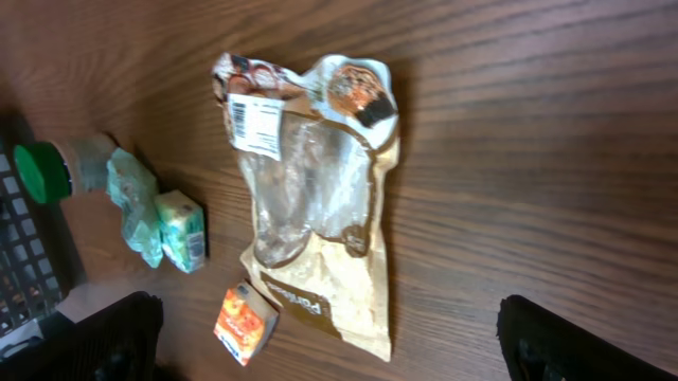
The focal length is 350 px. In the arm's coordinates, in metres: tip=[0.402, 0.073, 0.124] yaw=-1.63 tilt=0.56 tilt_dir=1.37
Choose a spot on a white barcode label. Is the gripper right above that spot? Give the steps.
White barcode label: pixel (251, 120)
Spot straight below the gripper: (457, 183)
Error right in the picture ≈ -0.129 m
Error up in the picture ≈ 0.029 m
Picture right, in the arm's axes = (cos(yaw), sin(yaw)) = (cos(-1.63), sin(-1.63)) = (-0.059, -0.998)
Picture up, in the arm's axes = (-sin(yaw), cos(yaw)) = (0.998, -0.059)
Move = error right × picture right + error up × picture up = -0.129 × (-0.059, -0.998) + 0.029 × (0.998, -0.059) = (0.037, 0.127) m
Goal = tip + move = (0.402, 0.073) + (0.037, 0.127) = (0.439, 0.200) m
Length of the move = √(0.037² + 0.127²) = 0.132 m
Lined up (within 0.02 m)? 0.132 ≥ 0.02, so no
